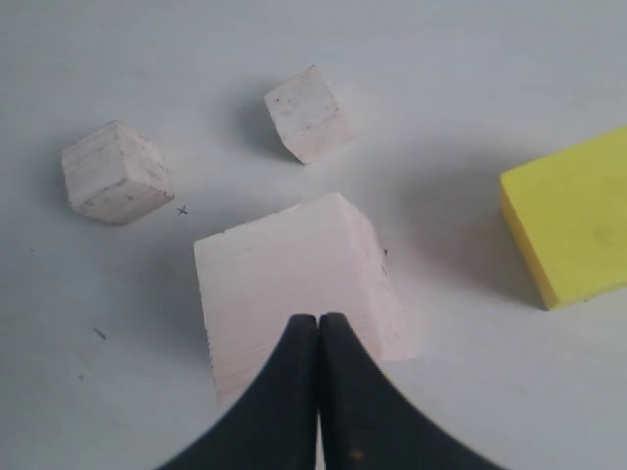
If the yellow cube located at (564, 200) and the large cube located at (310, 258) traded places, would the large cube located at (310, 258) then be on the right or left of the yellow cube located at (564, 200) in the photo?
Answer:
Right
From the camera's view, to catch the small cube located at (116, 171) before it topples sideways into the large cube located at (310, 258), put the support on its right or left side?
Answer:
Right
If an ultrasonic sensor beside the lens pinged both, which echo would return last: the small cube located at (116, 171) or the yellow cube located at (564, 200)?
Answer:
The small cube
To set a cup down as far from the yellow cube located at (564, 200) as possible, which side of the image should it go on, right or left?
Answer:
Left
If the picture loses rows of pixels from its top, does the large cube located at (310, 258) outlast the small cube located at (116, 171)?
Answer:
Yes
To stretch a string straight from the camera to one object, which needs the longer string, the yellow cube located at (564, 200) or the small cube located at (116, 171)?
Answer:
The small cube
